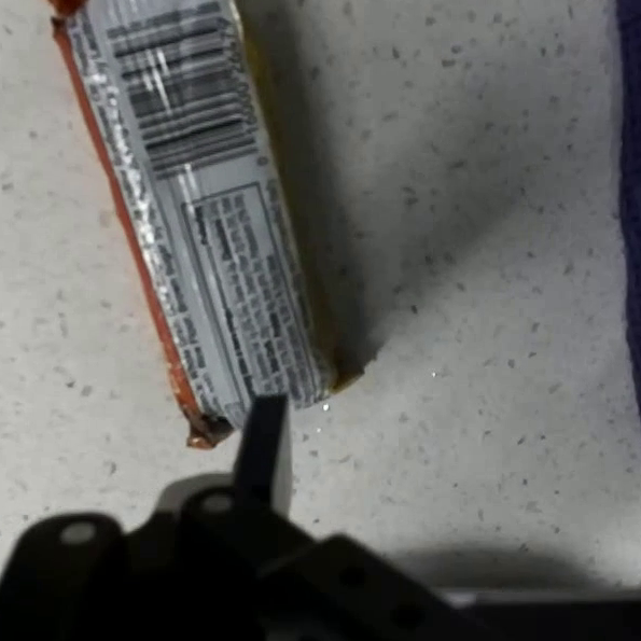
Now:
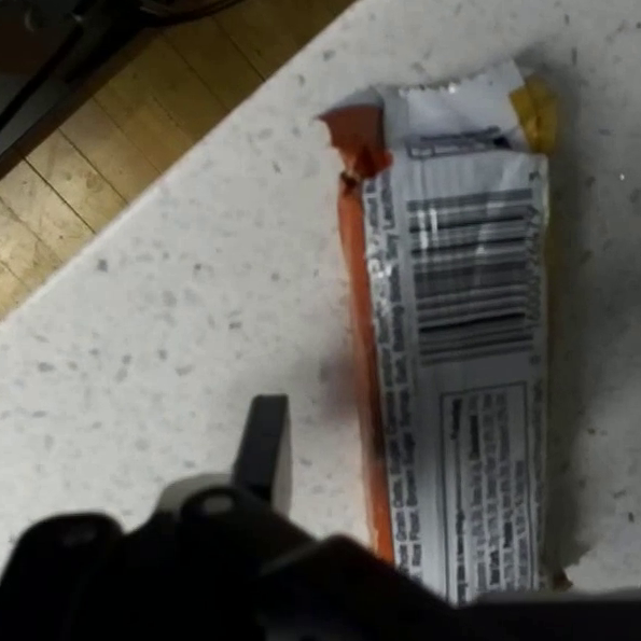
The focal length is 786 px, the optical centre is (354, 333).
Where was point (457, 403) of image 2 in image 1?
[199, 210]
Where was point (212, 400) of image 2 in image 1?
[5, 261]
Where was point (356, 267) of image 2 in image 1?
[81, 101]
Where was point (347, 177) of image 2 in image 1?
[55, 19]
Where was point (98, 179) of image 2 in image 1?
out of view
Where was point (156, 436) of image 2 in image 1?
out of view
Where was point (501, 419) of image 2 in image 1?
[243, 220]
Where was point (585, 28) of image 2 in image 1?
out of view
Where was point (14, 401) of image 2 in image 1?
out of view
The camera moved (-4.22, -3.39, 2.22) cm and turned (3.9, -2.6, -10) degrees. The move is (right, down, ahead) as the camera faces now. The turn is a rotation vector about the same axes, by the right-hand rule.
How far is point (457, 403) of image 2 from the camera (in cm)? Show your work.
Match in image 1: (199, 210)
Lens distortion: small
With the camera's turn undone = (199, 210) rotated by (-3.9, 2.6, 10) degrees = (255, 243)
Disparity in x = 255 - 457 = -202 px
Pixels from centre = 255 - 354 = -99 px
Depth = (focal length × move right - pixels from centre × move ahead) / disparity = (786 × (-4.22) - (-99) × 2.22) / (-202) = (-3316.92 - (-219.78)) / (-202) = -3097.14 / (-202) = 15.3 cm
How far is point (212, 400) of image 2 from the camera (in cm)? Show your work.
Match in image 1: (5, 261)
Lens distortion: small
With the camera's turn undone = (5, 261) rotated by (-3.9, 2.6, 10) degrees = (61, 260)
Disparity in x = 61 - 212 = -151 px
Pixels from centre = 61 - 354 = -293 px
Depth = (focal length × move right - pixels from centre × move ahead) / disparity = (786 × (-4.22) - (-293) × 2.22) / (-151) = (-3316.92 - (-650.46)) / (-151) = -2666.46 / (-151) = 17.7 cm
